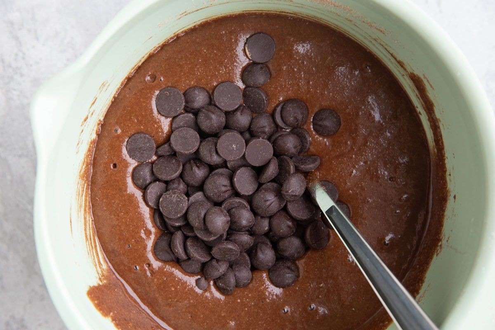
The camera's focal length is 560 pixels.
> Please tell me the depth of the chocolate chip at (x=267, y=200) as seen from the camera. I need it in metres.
0.265m.
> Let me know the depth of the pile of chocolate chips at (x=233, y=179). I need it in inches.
10.6in.
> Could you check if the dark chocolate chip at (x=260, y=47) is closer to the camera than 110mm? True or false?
False.
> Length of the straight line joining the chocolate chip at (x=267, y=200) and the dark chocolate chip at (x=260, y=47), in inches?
2.8in.
